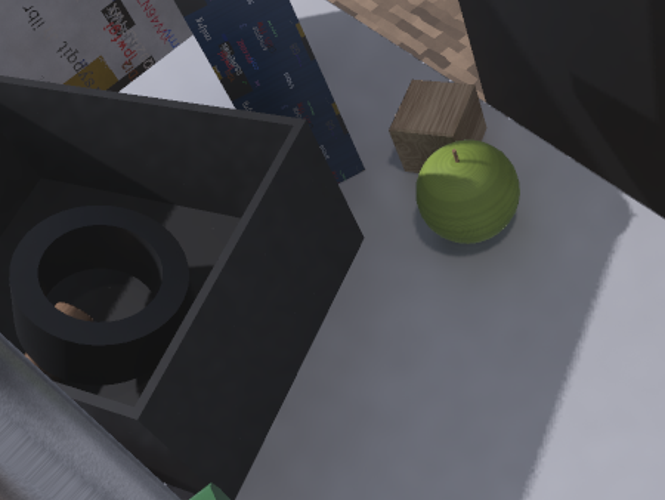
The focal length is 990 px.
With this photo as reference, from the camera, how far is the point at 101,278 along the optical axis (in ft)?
2.373

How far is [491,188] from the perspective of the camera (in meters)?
0.597

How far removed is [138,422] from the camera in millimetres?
498

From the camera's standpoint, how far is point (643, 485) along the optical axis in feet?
1.690

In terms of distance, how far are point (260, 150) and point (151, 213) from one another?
0.158m

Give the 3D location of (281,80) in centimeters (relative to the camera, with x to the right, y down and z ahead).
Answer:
(-3.2, -10.6, 62.6)

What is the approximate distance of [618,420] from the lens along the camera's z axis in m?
0.540

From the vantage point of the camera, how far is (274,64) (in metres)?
0.615

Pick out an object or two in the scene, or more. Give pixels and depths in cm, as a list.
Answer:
- block (435, 120): 65.0 cm

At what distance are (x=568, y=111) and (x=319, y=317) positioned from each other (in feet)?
1.612

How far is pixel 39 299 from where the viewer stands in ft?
2.000

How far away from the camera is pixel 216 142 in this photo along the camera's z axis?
0.638 metres

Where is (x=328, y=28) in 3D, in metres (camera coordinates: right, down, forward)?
(-0.003, -0.180, 0.810)
